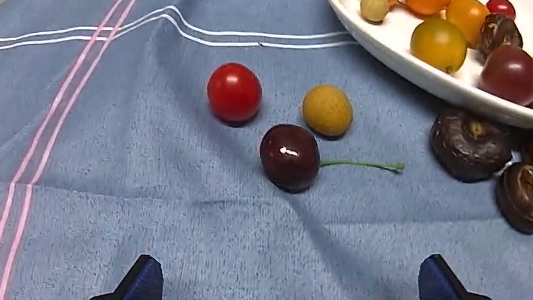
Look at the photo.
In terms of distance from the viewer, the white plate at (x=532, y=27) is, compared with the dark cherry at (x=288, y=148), farther.
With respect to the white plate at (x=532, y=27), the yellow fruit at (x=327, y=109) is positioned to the left in the frame.
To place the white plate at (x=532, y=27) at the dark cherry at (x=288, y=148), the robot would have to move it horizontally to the left in the image.
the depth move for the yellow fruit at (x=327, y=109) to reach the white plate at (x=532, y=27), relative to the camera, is farther
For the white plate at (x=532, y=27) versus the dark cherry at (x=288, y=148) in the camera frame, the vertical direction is up.
